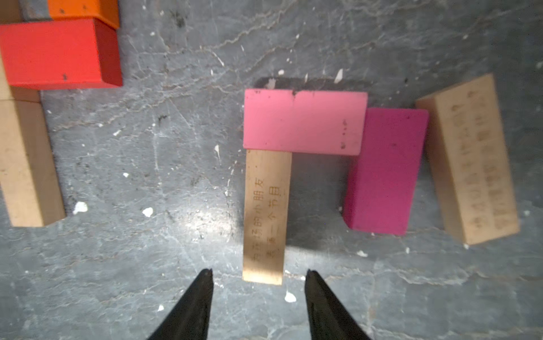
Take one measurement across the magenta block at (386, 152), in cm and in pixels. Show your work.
True span ~ 6.0 cm
Opposite edges: (371, 232), (395, 109)
Span in the image = sqrt((395 - 371)**2 + (232 - 109)**2) = 125 px
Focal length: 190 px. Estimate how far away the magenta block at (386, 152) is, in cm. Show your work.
Distance = focal length * true span / span in the image = 190 * 6.0 / 125 = 9.1 cm
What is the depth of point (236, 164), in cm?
11.9
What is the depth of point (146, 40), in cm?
11.1
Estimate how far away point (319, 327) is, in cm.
8.0
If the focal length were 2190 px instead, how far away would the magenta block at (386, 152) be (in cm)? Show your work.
Distance = focal length * true span / span in the image = 2190 * 6.0 / 125 = 105.1 cm
